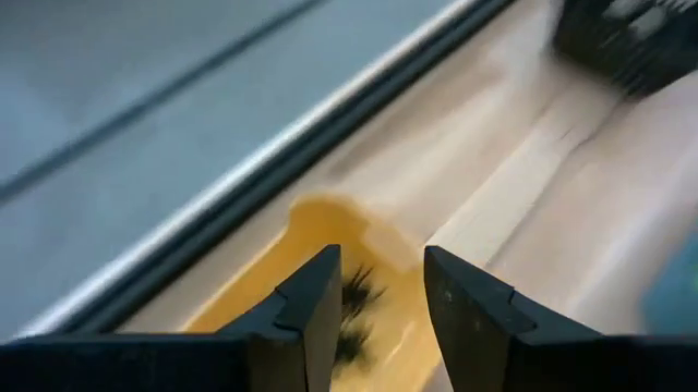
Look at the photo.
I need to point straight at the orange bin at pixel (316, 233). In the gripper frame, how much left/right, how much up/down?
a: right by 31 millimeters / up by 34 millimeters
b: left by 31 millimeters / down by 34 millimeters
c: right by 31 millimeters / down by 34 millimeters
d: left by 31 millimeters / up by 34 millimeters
b
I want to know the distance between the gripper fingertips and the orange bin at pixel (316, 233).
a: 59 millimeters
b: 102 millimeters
b
